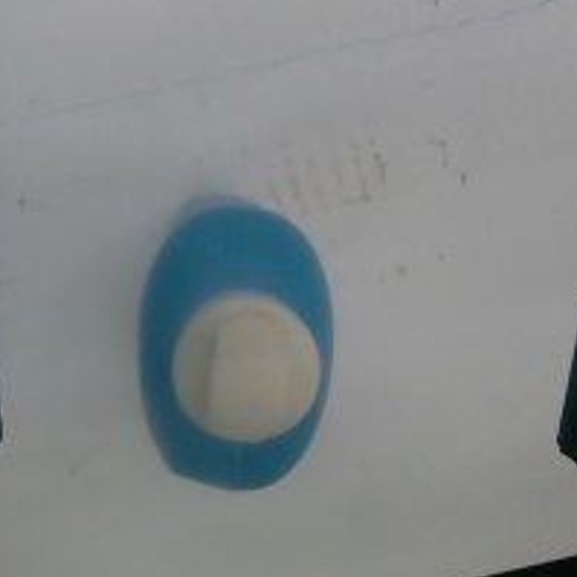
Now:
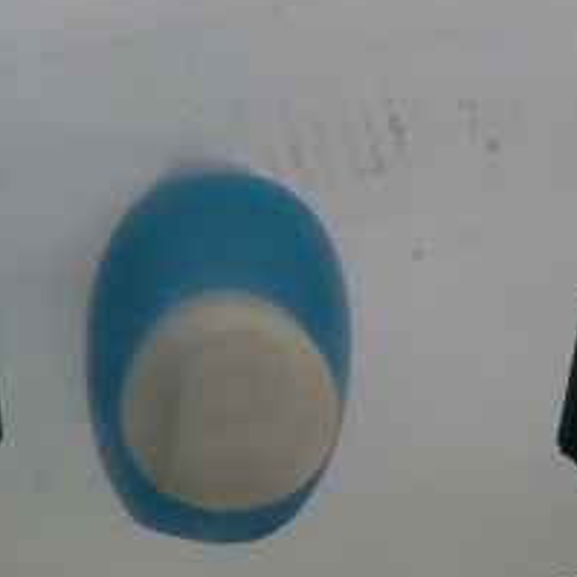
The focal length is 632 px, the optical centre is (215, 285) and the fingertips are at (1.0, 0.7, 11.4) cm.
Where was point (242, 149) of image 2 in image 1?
[248, 182]
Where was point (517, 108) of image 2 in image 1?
[483, 145]
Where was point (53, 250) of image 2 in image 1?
[88, 268]
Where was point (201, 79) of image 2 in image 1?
[213, 124]
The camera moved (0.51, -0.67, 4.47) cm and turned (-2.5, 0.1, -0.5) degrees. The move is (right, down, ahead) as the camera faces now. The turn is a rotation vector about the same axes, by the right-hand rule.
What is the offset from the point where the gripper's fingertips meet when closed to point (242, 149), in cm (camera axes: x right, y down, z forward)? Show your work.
In image 1: (248, 182)
Lens distortion: small
With the camera's turn undone = (248, 182) rotated by (2.5, -0.1, 0.5) degrees = (248, 154)
Disparity in x = 248 - 242 = 6 px, too small to triangulate
Estimated depth ~ 28.4 cm
Right of the camera = (x - centre x) * depth / focal length = (242 - 215) * 28.4 / 632 = 1.2 cm
Down from the camera = (y - centre y) * depth / focal length = (149 - 285) * 28.4 / 632 = -6.1 cm
From the fingertips = (right, down, depth) - fingertips = (1.2, -6.1, 28.4) - (1.0, 0.7, 11.4) = (0.2, -6.8, 17.0) cm
Would the fingertips close on that exact spot? no
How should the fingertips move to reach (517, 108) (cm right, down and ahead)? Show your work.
In image 1: (483, 145)
Lens distortion: small
With the camera's turn undone = (483, 145) rotated by (2.5, -0.1, 0.5) degrees = (486, 118)
Disparity in x = 486 - 517 = -31 px
Pixels from centre = 486 - 215 = 271 px
Depth = (focal length * move right - pixels from centre * move ahead) / disparity = (632 * 0.51 - 271 * 4.47) / (-31) = (322.32 - 1211.37) / (-31) = -889.05 / (-31) = 28.7 cm
Right of the camera ~ 13.8 cm
Down from the camera ~ -8.1 cm
From the fingertips = (right, down, depth) - fingertips = (13.8, -8.1, 28.7) - (1.0, 0.7, 11.4) = (12.8, -8.8, 17.3) cm
Would the fingertips close on that exact spot? no
